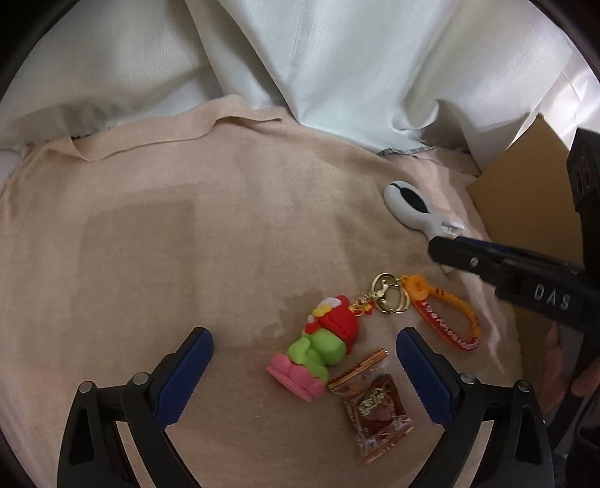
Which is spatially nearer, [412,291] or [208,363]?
[208,363]

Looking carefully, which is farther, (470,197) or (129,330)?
(470,197)

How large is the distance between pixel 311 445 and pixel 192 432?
66 mm

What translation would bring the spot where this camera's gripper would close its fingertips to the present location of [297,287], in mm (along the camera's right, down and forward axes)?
(-3, -19, 6)

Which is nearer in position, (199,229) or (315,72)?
(199,229)

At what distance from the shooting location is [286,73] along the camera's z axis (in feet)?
0.483

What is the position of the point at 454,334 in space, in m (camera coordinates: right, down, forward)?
(0.117, 0.056, 0.146)

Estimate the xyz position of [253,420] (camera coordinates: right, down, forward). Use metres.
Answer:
(-0.026, 0.084, 0.099)

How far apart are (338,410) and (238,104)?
0.780 ft

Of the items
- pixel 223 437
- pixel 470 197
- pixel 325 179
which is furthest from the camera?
pixel 470 197

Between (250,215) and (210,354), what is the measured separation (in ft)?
0.297

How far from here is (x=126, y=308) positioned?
4.10 inches

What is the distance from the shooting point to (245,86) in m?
0.156

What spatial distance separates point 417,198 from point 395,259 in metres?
0.070

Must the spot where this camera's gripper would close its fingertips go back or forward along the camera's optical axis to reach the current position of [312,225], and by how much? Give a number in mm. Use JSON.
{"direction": "forward", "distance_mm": 27}

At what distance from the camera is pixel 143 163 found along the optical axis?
0.146m

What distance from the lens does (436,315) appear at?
14.8 cm

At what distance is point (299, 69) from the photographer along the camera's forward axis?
148mm

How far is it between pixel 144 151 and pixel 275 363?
199 mm

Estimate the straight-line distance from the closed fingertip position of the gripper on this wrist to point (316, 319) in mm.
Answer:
21

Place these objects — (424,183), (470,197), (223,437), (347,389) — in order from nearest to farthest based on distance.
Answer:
(223,437)
(347,389)
(424,183)
(470,197)

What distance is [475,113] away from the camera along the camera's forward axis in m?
0.168

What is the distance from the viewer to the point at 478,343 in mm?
152

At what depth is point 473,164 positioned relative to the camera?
0.271m

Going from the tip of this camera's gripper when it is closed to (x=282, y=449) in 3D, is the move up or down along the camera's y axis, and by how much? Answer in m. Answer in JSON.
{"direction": "down", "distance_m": 0.067}

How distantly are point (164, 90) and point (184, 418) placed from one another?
0.260 metres

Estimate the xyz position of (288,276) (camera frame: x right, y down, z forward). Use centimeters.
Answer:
(-0.9, 0.9, 13.8)
